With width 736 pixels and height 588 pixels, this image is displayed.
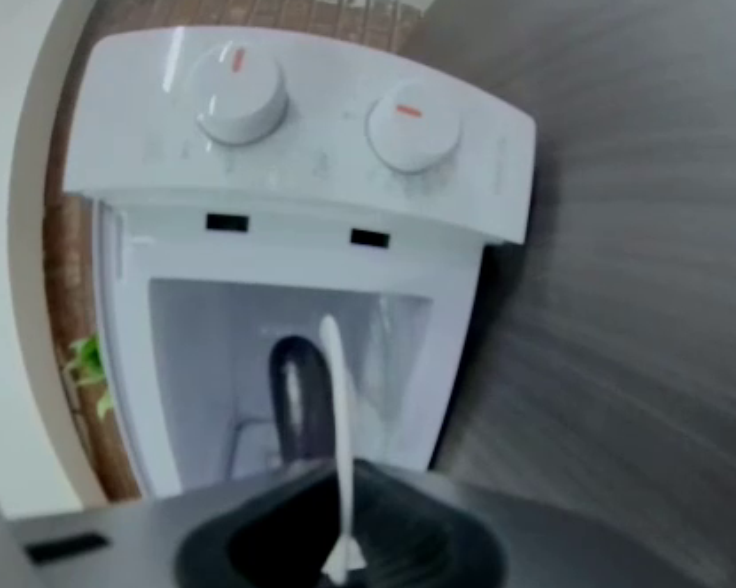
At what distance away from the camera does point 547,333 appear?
14.5 cm

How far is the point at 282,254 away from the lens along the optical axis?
140 mm

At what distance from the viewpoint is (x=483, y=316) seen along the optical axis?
0.201 meters

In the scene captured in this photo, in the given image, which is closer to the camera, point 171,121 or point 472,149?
point 171,121

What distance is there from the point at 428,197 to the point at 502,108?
2.96 inches

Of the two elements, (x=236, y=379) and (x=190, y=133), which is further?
(x=236, y=379)

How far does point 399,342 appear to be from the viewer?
21.4 centimetres

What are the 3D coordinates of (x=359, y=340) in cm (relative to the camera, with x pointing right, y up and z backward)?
(-1.0, -5.2, -29.2)

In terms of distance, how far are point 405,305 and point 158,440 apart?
202 mm

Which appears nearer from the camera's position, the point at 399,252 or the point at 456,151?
the point at 456,151

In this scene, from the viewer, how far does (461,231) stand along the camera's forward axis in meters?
0.148

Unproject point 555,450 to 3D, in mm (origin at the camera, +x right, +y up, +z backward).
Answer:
(110, -86, -121)

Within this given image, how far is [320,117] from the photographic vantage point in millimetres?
104

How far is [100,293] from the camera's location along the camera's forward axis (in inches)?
4.10

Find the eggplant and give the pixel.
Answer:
(295,399)

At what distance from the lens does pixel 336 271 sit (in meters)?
0.152

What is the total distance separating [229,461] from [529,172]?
0.439m

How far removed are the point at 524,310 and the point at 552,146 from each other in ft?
0.359
